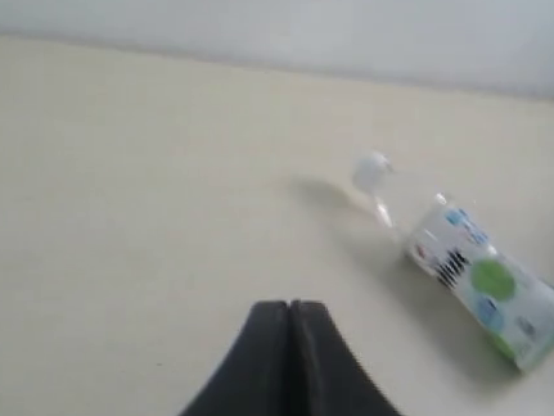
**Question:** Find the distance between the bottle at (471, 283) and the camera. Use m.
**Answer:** The bottle at (471, 283) sits about 0.546 m away.

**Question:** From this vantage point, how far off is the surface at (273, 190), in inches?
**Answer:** That's 23.2 in.

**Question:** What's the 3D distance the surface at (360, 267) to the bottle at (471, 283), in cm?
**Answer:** That's roughly 9.5 cm.

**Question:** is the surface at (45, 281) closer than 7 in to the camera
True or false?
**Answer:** false

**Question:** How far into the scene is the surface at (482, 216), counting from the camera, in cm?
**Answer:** Somewhere near 69.6 cm.

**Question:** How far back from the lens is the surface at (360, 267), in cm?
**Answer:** The camera is 56.0 cm from the surface at (360, 267).

